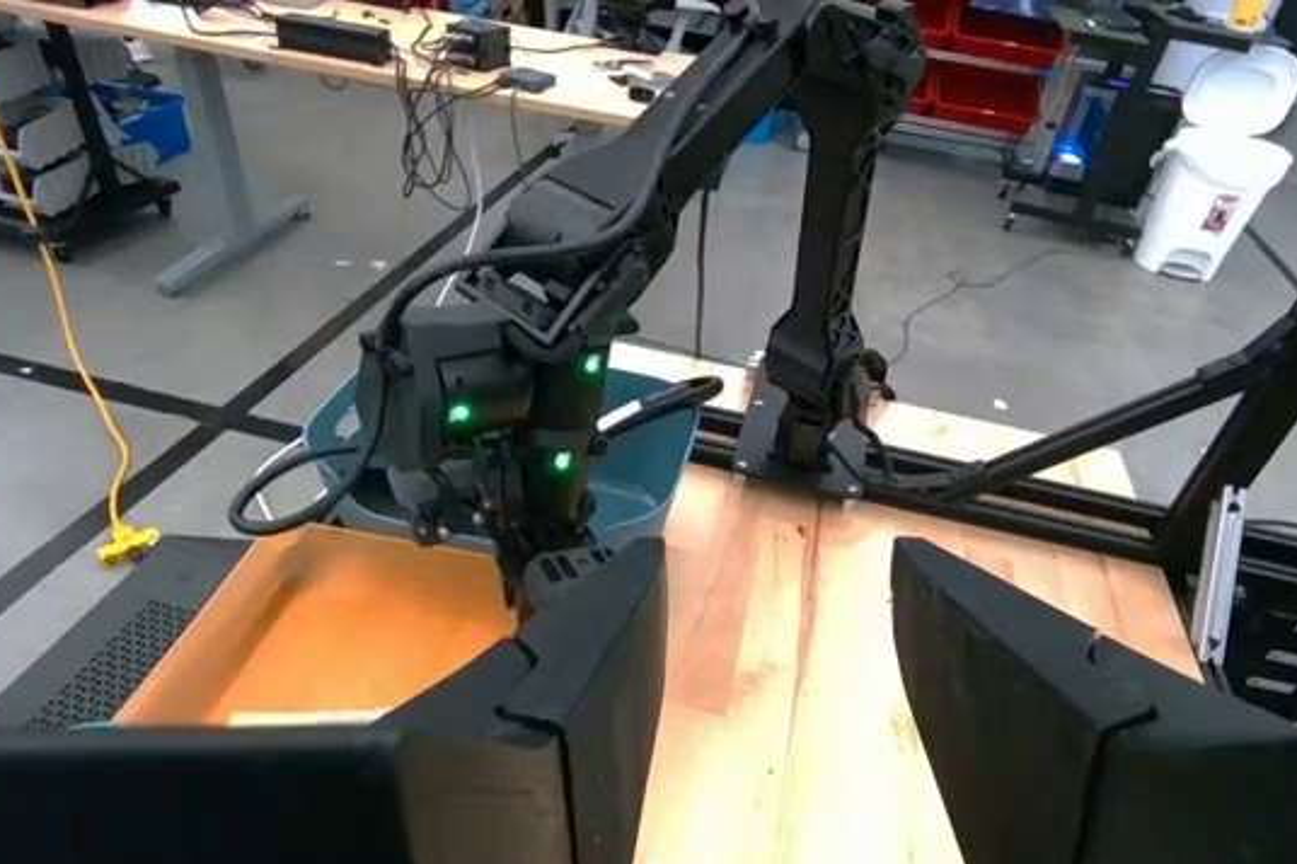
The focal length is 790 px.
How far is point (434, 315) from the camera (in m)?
0.367
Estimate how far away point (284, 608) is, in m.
0.574
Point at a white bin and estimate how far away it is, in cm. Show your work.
Pixel: (1223, 170)
Opposite edges: (1196, 279), (1229, 136)
Apparent size = sqrt((1229 - 1196)^2 + (279 - 136)^2) = 147 px
Real size: about 61.4 cm
Distance = focal length * real size / apparent size = 790 * 61.4 / 147 = 330.0 cm
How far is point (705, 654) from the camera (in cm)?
59.8
